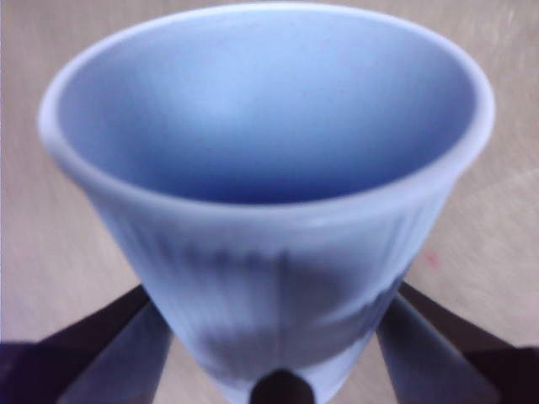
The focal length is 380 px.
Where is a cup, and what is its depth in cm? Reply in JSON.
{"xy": [270, 153], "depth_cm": 12.1}
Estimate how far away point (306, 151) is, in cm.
11.9
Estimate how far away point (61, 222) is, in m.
0.17
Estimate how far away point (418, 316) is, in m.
0.10
